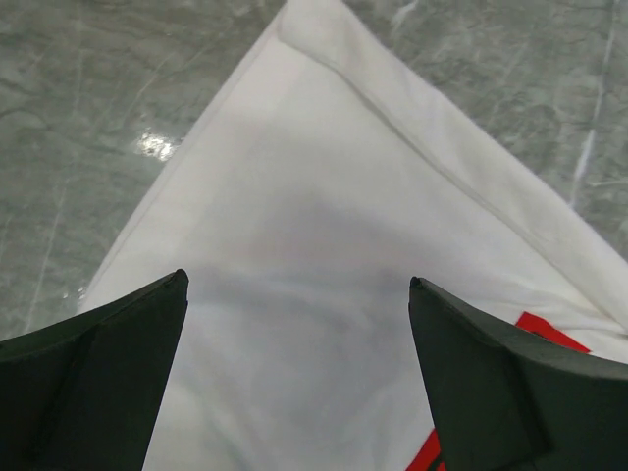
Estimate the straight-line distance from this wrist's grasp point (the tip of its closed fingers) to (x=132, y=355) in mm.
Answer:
64

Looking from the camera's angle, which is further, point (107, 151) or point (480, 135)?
point (480, 135)

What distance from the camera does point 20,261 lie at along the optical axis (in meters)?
0.202

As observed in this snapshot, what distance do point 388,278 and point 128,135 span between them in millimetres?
166

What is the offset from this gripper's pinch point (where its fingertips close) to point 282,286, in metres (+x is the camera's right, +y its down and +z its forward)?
(-0.012, 0.010, 0.072)

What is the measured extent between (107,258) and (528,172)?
0.252 metres

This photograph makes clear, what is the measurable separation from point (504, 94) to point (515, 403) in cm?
21.2

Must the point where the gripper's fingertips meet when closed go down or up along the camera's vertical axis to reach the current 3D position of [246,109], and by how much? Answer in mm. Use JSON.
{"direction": "up", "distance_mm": 88}

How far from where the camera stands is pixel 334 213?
8.73 inches

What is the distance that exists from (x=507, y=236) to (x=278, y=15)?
0.615 feet

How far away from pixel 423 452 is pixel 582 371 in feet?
0.702

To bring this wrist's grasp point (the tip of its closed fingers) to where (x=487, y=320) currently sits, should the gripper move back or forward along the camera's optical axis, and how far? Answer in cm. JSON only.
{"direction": "back", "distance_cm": 5.0}

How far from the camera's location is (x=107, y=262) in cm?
20.8

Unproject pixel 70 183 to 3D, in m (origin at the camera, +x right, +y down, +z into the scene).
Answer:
(-0.129, -0.029, 0.203)

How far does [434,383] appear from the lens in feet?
0.389

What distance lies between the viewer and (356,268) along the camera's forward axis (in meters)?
0.226

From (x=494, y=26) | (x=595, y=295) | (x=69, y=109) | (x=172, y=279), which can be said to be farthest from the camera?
(x=595, y=295)

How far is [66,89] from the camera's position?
0.652 ft

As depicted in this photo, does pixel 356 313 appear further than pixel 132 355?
Yes

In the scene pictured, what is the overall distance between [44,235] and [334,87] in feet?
0.580

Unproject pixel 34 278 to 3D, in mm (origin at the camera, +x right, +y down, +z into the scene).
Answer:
(-149, 22, 204)

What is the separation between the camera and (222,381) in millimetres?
221

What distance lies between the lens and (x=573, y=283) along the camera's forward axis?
24.5 centimetres

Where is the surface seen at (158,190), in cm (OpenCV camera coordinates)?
(-8.4, -2.6, 20.9)

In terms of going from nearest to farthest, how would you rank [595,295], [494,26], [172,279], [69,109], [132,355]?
1. [132,355]
2. [172,279]
3. [69,109]
4. [494,26]
5. [595,295]

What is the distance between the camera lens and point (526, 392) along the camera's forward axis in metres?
0.067
